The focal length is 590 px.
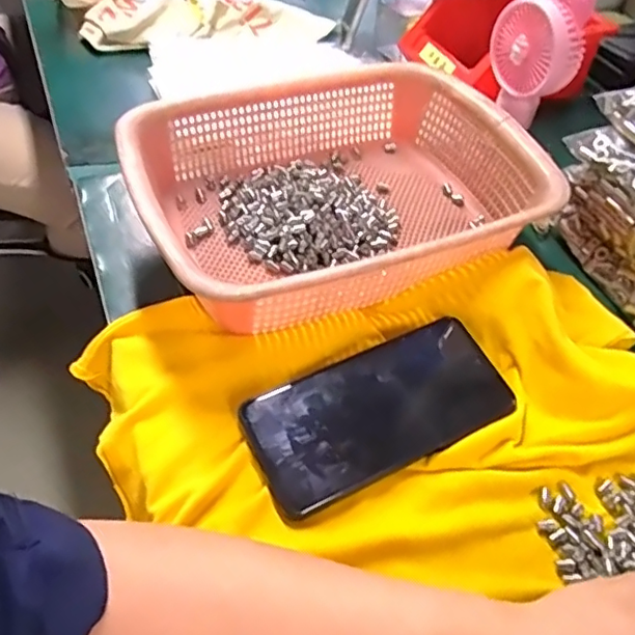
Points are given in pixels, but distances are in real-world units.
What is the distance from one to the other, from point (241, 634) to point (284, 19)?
69.2 cm

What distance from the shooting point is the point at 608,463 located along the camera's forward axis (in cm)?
36.7

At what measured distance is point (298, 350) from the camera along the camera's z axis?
0.387m

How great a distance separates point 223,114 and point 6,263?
3.484ft

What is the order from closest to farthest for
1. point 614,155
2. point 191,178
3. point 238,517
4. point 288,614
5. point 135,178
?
point 288,614
point 238,517
point 135,178
point 614,155
point 191,178

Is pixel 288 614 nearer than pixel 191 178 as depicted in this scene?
Yes

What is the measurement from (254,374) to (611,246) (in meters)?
0.294

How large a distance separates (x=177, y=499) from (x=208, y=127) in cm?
29.7

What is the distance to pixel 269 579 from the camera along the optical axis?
0.251 meters

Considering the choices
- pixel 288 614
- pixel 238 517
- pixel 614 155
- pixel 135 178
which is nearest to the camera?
pixel 288 614

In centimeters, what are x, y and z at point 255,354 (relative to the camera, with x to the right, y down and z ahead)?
(-4.0, 2.4, 38.3)

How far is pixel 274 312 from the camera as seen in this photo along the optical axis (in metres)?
0.375

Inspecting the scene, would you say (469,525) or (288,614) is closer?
(288,614)

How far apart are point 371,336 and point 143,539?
20.0 cm

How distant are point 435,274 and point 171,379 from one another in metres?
0.193

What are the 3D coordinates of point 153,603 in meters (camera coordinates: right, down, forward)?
(-0.065, 0.114, 0.235)

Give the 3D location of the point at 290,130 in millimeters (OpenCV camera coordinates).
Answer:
(-24, -163, 515)

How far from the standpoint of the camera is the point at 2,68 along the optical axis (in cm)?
100.1

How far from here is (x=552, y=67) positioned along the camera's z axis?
46.7cm

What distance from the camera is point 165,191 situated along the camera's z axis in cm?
47.8

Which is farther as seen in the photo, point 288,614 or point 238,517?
point 238,517

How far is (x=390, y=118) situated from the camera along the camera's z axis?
54.3cm

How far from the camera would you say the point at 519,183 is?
0.462 m
